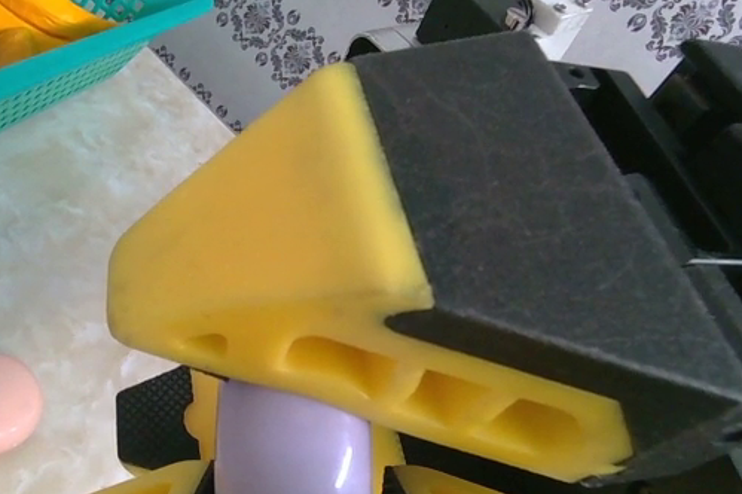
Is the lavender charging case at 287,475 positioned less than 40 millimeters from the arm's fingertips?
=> Yes.
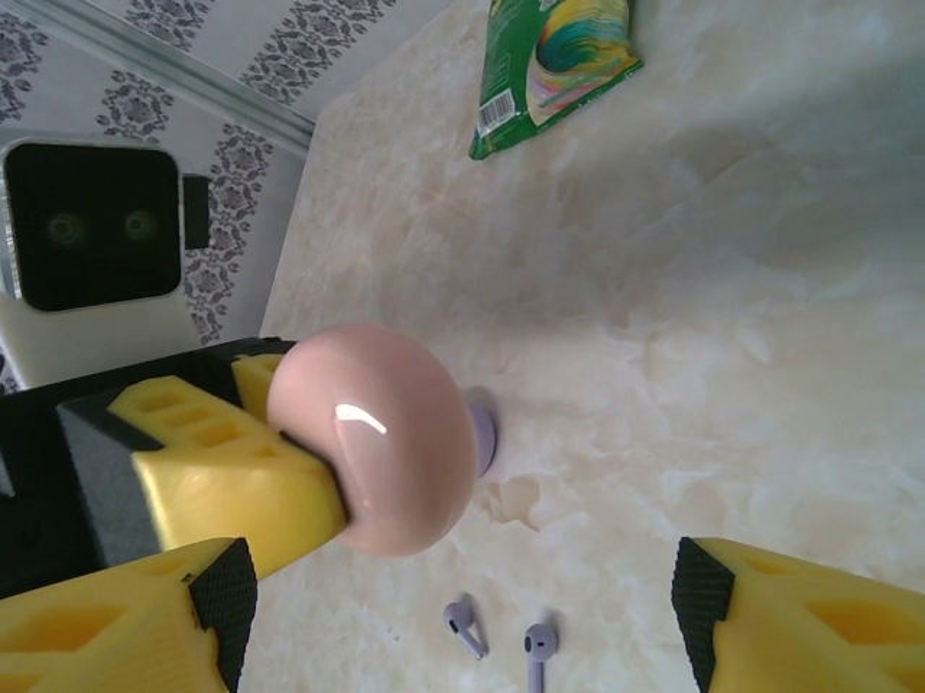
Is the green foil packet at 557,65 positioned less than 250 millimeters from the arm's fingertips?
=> No.
